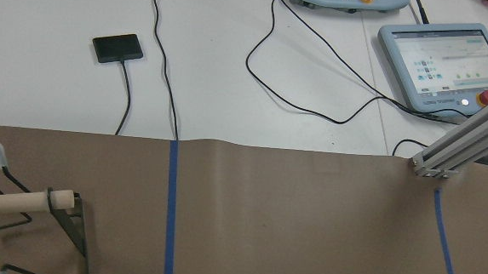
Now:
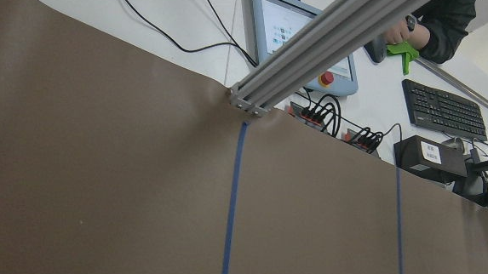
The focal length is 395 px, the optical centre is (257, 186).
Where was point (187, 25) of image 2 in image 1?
[334, 95]
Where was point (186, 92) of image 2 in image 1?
[373, 178]
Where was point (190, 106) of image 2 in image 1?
[381, 192]
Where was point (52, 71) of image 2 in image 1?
[261, 205]
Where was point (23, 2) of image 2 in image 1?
[221, 150]
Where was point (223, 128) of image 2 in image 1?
[417, 202]
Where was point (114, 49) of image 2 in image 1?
[301, 162]
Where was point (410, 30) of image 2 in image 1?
out of view
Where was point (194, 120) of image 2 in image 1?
[389, 205]
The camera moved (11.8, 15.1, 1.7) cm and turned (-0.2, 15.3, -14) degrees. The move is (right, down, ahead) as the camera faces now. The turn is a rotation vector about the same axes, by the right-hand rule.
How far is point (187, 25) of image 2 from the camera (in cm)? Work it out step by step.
Same point in image 1: (334, 95)
Lens distortion: small
Without the rotation = (334, 95) rotated by (0.2, -15.3, 14) degrees = (248, 104)
Parallax in y = 104 - 25 = 79 px
Pixels from centre = 104 - 186 = -82 px
Depth = (focal length * move down - pixels from centre * move ahead) / parallax = (395 * 15.1 - (-82) * 1.7) / 79 = (5964.5 - (-139.4)) / 79 = 6103.9 / 79 = 77.3 cm
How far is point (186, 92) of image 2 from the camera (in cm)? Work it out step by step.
Same point in image 1: (373, 178)
Lens distortion: small
Without the rotation = (373, 178) rotated by (0.2, -15.3, 14) degrees = (264, 192)
Parallax in y = 192 - 92 = 100 px
Pixels from centre = 192 - 186 = 6 px
Depth = (focal length * move down - pixels from centre * move ahead) / parallax = (395 * 15.1 - 6 * 1.7) / 100 = (5964.5 - 10.2) / 100 = 5954.3 / 100 = 59.5 cm
